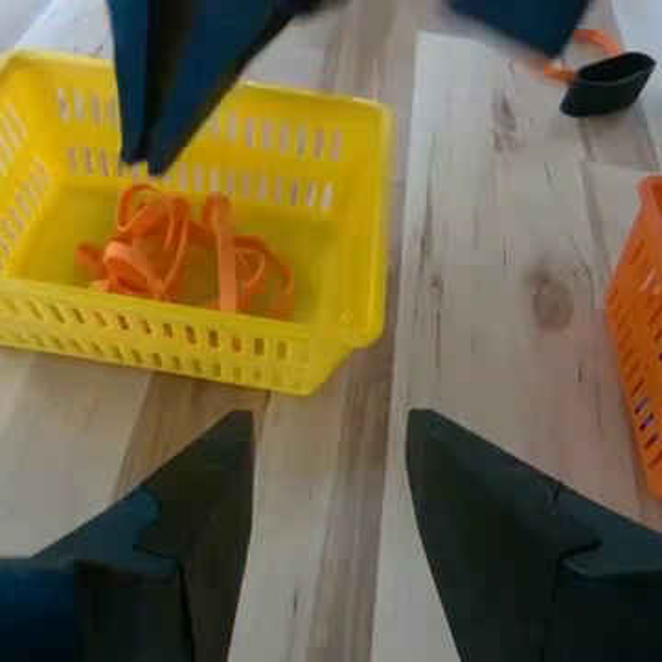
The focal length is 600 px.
- Does moving the gripper forward 0.09 meters result in the fingertips passing the yellow basket @ (8,195)?
Options: Yes | No
- No
- If the yellow basket @ (8,195) stays put, which way does the orange scrap @ (138,263) go to reach it, right or left?
Options: left | right
- left
